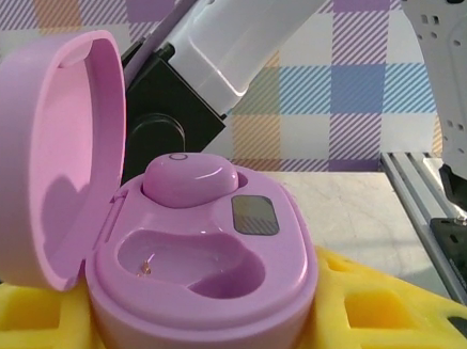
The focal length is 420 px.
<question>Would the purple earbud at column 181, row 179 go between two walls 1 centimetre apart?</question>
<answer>no</answer>
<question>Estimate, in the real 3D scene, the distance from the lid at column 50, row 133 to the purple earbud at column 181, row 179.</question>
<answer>approx. 2.8 centimetres</answer>
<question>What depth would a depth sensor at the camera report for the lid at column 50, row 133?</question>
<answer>approx. 7.4 centimetres</answer>
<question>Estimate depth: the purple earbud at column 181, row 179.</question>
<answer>approx. 8.7 centimetres</answer>
